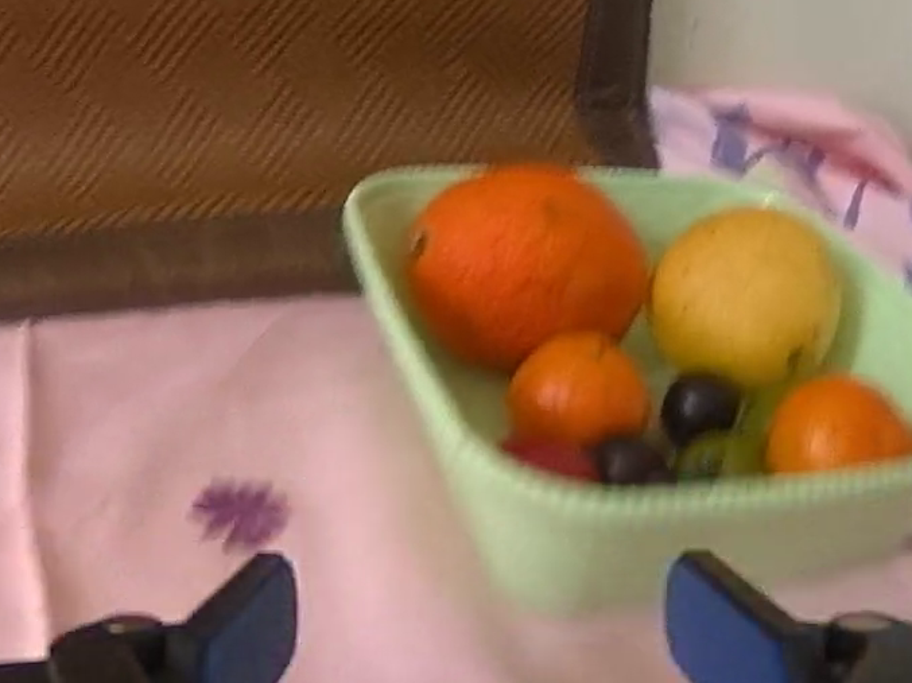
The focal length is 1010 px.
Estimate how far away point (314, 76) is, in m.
0.400
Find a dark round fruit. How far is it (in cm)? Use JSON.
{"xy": [701, 402], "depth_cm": 28.6}
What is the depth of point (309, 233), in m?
0.368
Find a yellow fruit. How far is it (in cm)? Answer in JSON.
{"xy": [745, 298], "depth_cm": 29.3}
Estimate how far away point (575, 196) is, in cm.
29.7
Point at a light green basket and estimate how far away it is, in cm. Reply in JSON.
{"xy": [558, 547], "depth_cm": 21.5}
